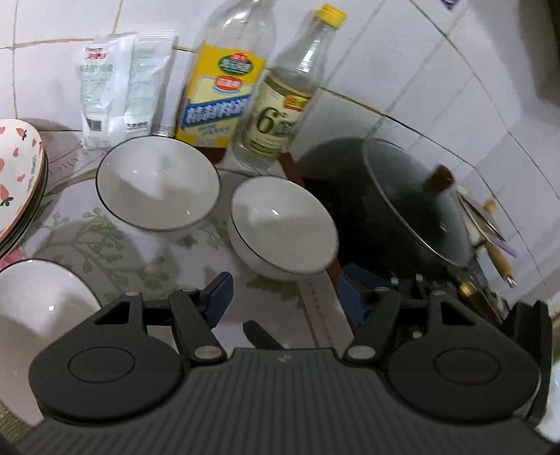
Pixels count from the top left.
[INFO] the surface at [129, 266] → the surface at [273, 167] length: 0.259 metres.
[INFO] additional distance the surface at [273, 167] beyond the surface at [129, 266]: 0.187 metres.
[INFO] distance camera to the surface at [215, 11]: 0.221 metres.
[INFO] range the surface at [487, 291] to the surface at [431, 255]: 0.639 metres.
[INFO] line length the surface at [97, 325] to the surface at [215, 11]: 0.311 metres.
